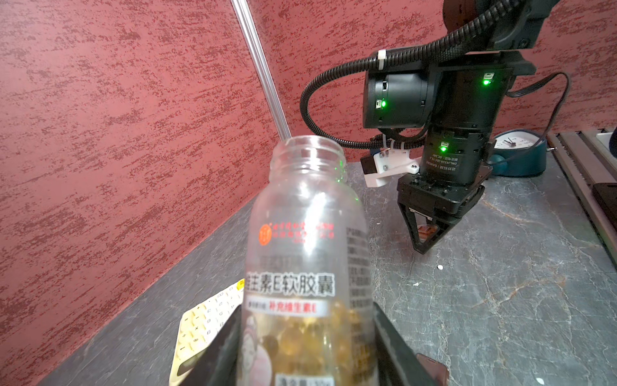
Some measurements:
which nearer point x=74, y=137 or point x=388, y=367: Point x=388, y=367.
camera range to point x=222, y=48: 65.5 cm.
deeper of point x=526, y=358 and point x=162, y=262: Point x=162, y=262.
farther from lens, point x=107, y=269 or point x=494, y=35: Point x=107, y=269.
